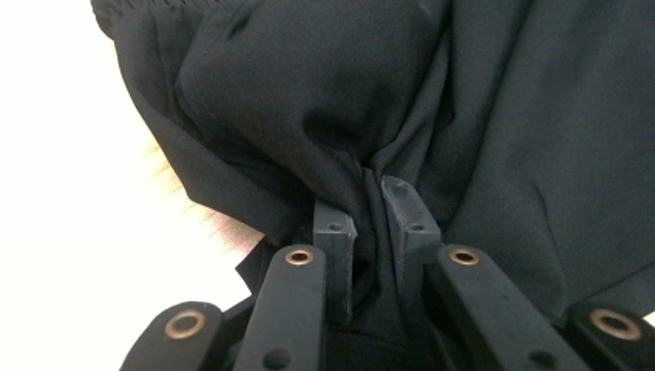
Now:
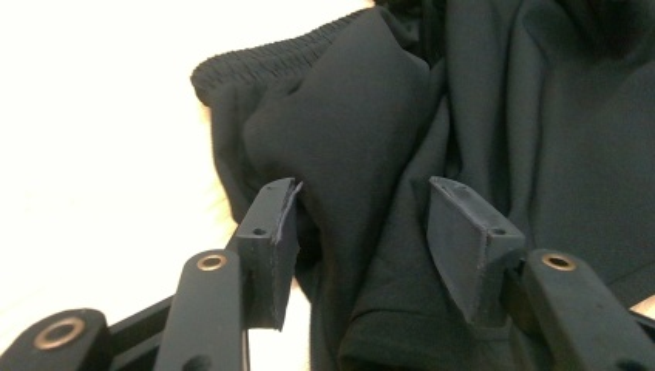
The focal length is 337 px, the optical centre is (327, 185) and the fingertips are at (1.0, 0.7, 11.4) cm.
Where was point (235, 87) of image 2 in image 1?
[153, 15]
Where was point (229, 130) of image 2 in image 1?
[148, 79]
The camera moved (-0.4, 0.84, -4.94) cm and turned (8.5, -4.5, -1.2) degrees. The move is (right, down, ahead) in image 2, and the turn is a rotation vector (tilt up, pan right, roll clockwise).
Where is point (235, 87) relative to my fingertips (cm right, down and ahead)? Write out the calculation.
Same point in image 1: (153, 15)
Lens distortion: small
Without the rotation = (153, 15) rotated by (-8.5, 4.5, 1.2) degrees = (197, 75)
Parallax in x = 197 - 235 = -38 px
Pixels from centre = 197 - 327 = -130 px
Depth = (focal length * move right - pixels from centre * move ahead) / parallax = (337 * (-0.4) - (-130) * (-4.94)) / (-38) = (-134.8 - 642.2) / (-38) = -777 / (-38) = 20.4 cm
Right of the camera = (x - centre x) * depth / focal length = (235 - 327) * 20.4 / 337 = -5.6 cm
Down from the camera = (y - centre y) * depth / focal length = (87 - 185) * 20.4 / 337 = -5.9 cm
From the fingertips = (right, down, depth) - fingertips = (-5.6, -5.9, 20.4) - (1.0, 0.7, 11.4) = (-6.6, -6.6, 9.0) cm
If I closed now, would that point be between the fingertips? no
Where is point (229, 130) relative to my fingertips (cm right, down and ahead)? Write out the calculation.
Same point in image 1: (148, 79)
Lens distortion: small
Without the rotation = (148, 79) rotated by (-8.5, 4.5, 1.2) degrees = (188, 132)
Parallax in x = 188 - 229 = -41 px
Pixels from centre = 188 - 327 = -139 px
Depth = (focal length * move right - pixels from centre * move ahead) / parallax = (337 * (-0.4) - (-139) * (-4.94)) / (-41) = (-134.8 - 686.66) / (-41) = -821.46 / (-41) = 20.0 cm
Right of the camera = (x - centre x) * depth / focal length = (229 - 327) * 20.0 / 337 = -5.8 cm
Down from the camera = (y - centre y) * depth / focal length = (130 - 185) * 20.0 / 337 = -3.3 cm
From the fingertips = (right, down, depth) - fingertips = (-5.8, -3.3, 20.0) - (1.0, 0.7, 11.4) = (-6.8, -4.0, 8.6) cm
If I closed now, would that point be between the fingertips? no
